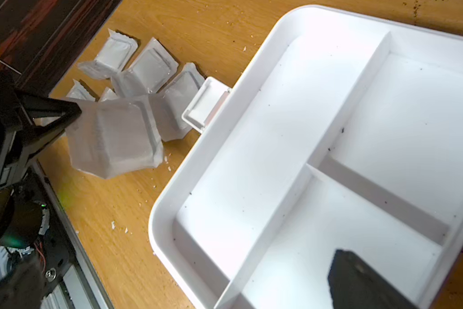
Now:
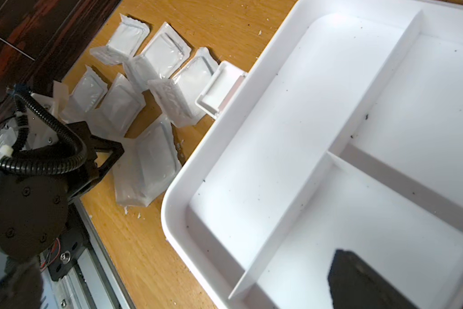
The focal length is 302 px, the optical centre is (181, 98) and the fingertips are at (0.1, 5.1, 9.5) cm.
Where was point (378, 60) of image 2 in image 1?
[352, 77]
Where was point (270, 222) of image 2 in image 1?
[254, 233]
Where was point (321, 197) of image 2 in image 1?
[301, 208]
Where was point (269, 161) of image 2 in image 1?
[252, 173]
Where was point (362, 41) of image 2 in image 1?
[337, 59]
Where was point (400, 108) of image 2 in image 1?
[373, 122]
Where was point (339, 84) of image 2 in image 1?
[317, 99]
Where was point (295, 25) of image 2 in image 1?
[276, 43]
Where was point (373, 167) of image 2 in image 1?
[348, 178]
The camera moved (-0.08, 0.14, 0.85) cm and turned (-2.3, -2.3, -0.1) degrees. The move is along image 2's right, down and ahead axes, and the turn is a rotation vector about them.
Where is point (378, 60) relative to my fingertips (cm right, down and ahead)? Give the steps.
In image 1: (352, 77)
Lens distortion: small
With the camera's turn undone = (352, 77) rotated by (2.3, 2.3, 0.1) degrees = (369, 64)
Parallax in x = 369 - 378 = -9 px, too small to triangulate
Depth ≈ 20.4 cm
Right of the camera ≈ 13.3 cm
Down from the camera ≈ -2.4 cm
From the fingertips = (right, down, depth) - fingertips = (13.3, -2.4, 20.4) - (0.1, 5.1, 9.5) = (13.2, -7.5, 10.9) cm
Would closing now pinch that exact spot? no
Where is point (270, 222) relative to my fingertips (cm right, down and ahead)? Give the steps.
In image 1: (254, 233)
Lens distortion: small
With the camera's turn undone = (254, 233) rotated by (2.3, 2.3, 0.1) degrees = (265, 220)
Parallax in x = 265 - 270 = -5 px, too small to triangulate
Depth ≈ 20.4 cm
Right of the camera ≈ 6.0 cm
Down from the camera ≈ 7.8 cm
From the fingertips = (right, down, depth) - fingertips = (6.0, 7.8, 20.4) - (0.1, 5.1, 9.5) = (5.9, 2.7, 10.9) cm
Would closing now pinch that exact spot? no
